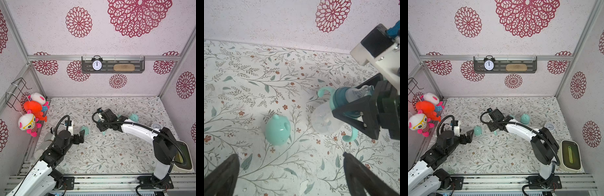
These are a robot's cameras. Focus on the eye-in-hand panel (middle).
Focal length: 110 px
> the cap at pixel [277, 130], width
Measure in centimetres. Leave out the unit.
6
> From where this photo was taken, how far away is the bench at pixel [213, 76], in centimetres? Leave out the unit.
35
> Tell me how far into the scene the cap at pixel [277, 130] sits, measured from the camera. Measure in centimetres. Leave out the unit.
25
